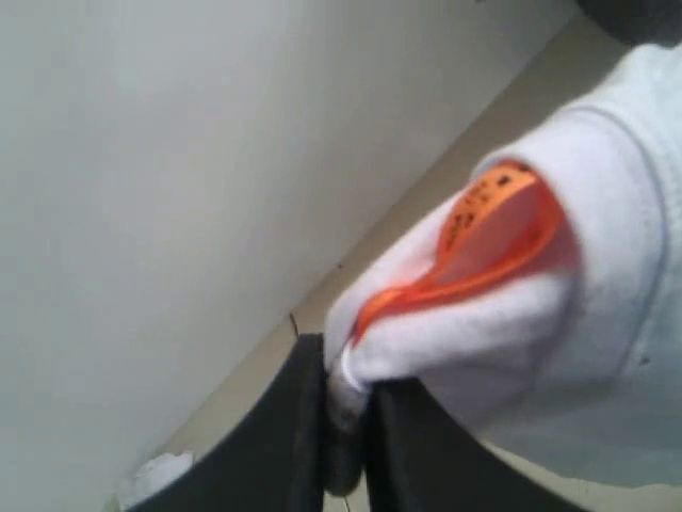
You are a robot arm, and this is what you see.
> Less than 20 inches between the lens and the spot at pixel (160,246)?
No
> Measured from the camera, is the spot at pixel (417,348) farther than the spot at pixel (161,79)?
No
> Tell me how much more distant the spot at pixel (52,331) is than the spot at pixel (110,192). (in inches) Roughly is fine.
4 inches
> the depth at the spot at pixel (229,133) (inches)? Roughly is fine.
25 inches
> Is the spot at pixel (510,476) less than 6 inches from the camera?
Yes
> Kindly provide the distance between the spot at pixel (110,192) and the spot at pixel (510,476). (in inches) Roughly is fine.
25 inches
